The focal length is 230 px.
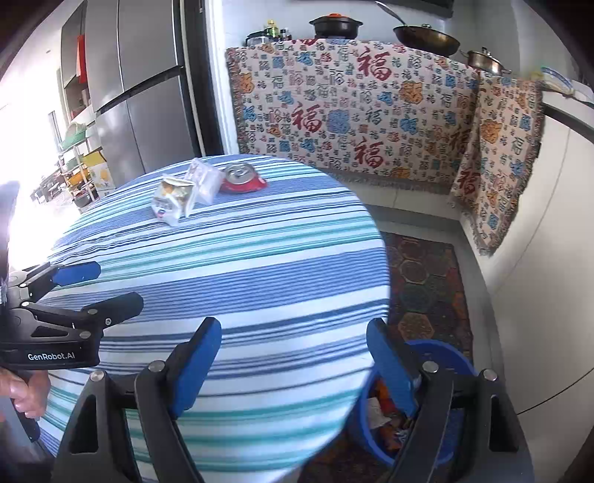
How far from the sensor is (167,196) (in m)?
0.28

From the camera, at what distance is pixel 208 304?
0.20 metres

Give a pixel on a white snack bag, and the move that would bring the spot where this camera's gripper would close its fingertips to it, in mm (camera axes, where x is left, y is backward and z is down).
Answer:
[173,197], offset (171, -153, -117)

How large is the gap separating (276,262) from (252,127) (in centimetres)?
77.4

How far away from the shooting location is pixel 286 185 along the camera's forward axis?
35.7cm

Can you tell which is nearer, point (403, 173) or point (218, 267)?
point (218, 267)

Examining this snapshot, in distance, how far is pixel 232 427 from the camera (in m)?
0.12

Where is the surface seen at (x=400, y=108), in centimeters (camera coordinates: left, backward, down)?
(-36.4, -59.8, -49.9)

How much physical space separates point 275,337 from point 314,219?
0.16 meters

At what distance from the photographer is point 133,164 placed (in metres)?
1.04

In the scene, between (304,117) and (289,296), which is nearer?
(289,296)

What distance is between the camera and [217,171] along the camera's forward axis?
0.31 meters

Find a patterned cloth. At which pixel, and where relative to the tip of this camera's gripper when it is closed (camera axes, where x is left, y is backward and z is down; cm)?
[353,112], offset (-20.5, -53.2, -53.3)

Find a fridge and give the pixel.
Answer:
[141,86]

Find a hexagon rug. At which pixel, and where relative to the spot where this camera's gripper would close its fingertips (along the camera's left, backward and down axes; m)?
(427, 282), offset (-0.485, -0.596, 0.065)

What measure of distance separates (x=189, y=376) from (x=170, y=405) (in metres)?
0.02

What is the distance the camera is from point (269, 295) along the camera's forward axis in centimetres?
20.5

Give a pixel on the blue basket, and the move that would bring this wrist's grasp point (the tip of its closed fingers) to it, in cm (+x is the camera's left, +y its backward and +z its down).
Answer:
[442, 357], offset (-28.9, -21.5, 16.3)

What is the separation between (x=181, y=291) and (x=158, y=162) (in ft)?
3.70

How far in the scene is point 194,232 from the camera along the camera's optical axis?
27.6cm

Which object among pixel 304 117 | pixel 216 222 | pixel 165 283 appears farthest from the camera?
pixel 304 117

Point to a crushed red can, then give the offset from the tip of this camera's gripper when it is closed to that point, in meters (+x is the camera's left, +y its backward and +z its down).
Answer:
[241, 180], offset (0.079, -0.192, -0.147)

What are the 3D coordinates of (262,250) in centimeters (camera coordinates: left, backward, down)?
(3.4, -24.7, -0.5)
